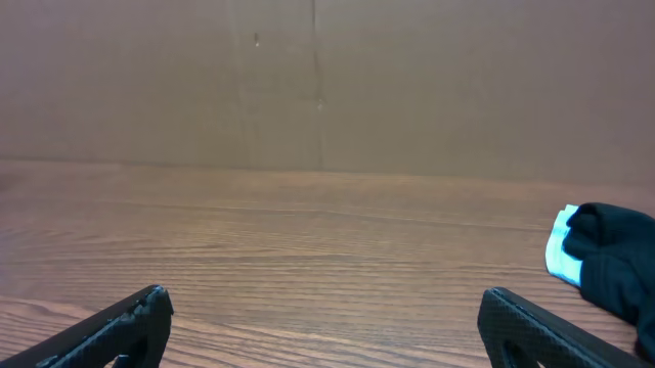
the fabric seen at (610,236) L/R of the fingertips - Right
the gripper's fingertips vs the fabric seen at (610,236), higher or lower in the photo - Lower
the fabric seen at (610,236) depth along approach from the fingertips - 25cm
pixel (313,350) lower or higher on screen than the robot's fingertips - Lower
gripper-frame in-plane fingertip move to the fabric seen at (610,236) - Right 33cm / down 14cm
